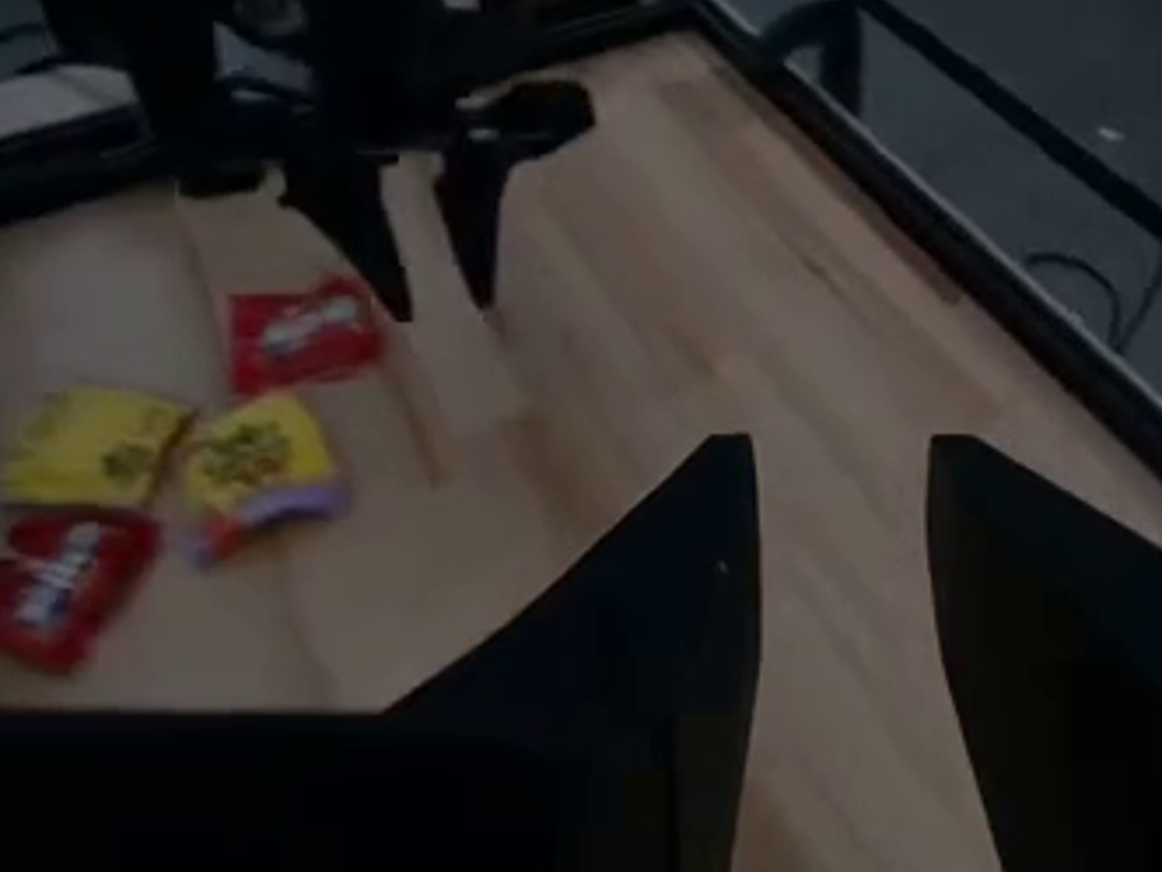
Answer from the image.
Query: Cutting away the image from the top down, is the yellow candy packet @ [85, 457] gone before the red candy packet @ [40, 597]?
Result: yes
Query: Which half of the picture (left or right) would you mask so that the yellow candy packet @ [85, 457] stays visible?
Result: right
